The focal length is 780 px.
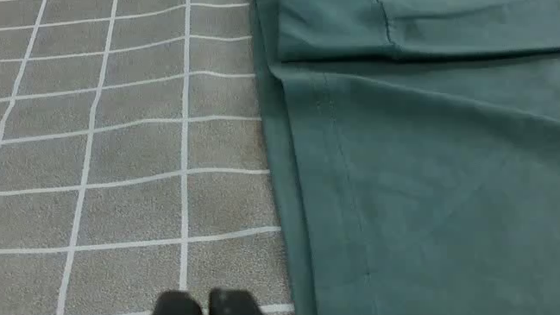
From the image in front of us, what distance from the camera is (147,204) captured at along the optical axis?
33.2 centimetres

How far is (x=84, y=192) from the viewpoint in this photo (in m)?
0.342

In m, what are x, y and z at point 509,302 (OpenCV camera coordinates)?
(0.080, 0.051, 0.287)

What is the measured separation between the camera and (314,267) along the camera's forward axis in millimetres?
300

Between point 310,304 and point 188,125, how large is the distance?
0.124m

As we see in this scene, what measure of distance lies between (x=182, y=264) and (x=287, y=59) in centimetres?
14.4

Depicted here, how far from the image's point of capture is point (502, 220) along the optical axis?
31.8 centimetres

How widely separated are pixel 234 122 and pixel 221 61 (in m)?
0.056

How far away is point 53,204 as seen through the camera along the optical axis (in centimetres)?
33.7

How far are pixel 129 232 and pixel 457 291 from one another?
0.427ft

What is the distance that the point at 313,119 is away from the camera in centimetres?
37.1

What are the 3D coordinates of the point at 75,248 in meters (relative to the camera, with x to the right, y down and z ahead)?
(-0.084, 0.038, 0.315)

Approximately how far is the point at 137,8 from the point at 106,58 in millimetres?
56

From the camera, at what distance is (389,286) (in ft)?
0.963

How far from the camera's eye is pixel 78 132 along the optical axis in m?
0.376

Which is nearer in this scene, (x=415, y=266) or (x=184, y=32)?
(x=415, y=266)

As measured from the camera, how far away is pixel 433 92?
378 millimetres

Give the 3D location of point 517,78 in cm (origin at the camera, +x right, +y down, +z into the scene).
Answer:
(11.1, -3.8, 38.4)

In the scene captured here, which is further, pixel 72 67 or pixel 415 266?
pixel 72 67

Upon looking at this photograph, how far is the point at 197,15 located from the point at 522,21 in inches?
6.95

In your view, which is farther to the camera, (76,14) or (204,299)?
(76,14)
